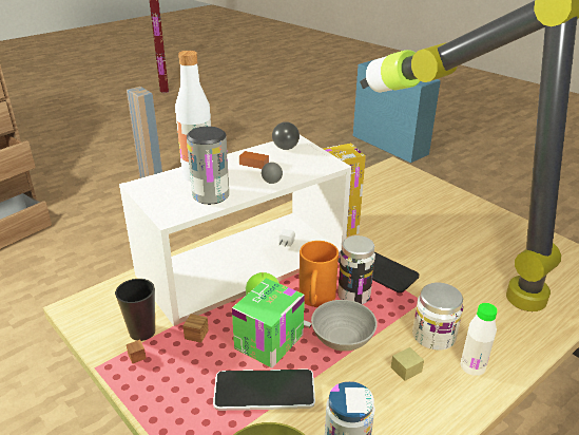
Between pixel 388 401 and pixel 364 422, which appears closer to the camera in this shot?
pixel 364 422

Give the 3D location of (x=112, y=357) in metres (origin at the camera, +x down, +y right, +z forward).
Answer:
(0.240, -0.304, 1.013)

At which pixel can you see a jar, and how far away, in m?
[438, 316], 0.985 m

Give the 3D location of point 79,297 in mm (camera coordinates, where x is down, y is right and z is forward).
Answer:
(154, -405, 1145)

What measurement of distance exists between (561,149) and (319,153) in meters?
0.455

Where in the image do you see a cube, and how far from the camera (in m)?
(136, 352), 0.992 m

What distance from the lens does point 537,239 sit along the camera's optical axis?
1053 mm

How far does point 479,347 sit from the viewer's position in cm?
94.7

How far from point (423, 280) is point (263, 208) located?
1529 mm

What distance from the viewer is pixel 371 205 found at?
56.67 inches

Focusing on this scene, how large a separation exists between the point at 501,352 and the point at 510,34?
539 millimetres

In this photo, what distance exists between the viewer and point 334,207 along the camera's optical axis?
122.6cm

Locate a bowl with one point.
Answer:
(344,324)

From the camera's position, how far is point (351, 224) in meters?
1.310

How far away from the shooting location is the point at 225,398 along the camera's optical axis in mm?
928

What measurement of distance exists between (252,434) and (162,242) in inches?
13.38

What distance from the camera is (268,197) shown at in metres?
1.068

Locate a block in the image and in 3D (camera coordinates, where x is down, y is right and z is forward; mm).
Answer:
(407, 363), at (242, 196, 965)

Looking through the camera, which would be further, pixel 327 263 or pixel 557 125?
pixel 327 263

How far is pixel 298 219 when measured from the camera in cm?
136.2

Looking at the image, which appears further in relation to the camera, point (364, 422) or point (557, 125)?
point (557, 125)
